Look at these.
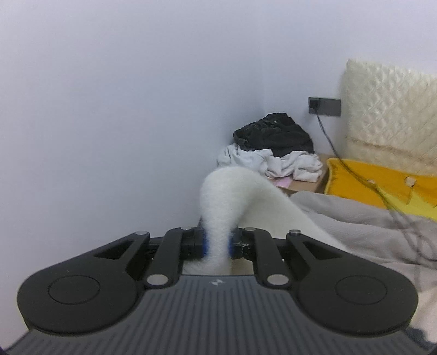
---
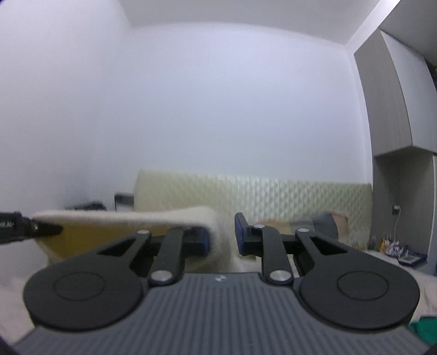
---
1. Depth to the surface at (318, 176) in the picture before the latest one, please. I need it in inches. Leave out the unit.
28.5
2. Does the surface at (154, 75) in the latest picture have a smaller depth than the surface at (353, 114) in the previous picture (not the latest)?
no
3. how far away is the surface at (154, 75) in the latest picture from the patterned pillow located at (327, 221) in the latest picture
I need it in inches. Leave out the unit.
68.7
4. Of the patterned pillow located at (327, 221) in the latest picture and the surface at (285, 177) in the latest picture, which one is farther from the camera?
surface at (285, 177) in the latest picture
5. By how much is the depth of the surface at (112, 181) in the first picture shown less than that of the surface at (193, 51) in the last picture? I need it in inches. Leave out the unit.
38.5
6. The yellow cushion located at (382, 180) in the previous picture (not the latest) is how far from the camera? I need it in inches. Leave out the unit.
23.0
